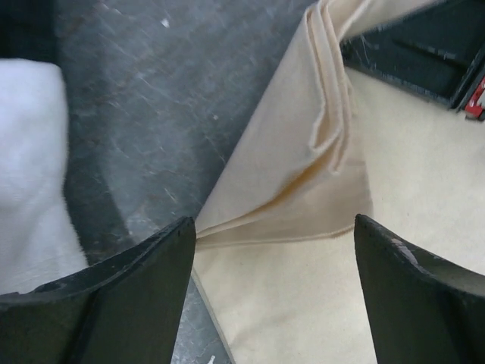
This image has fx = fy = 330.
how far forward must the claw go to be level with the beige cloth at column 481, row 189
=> about 7.1 centimeters
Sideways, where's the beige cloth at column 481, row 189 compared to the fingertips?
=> 15.7 centimeters to the right
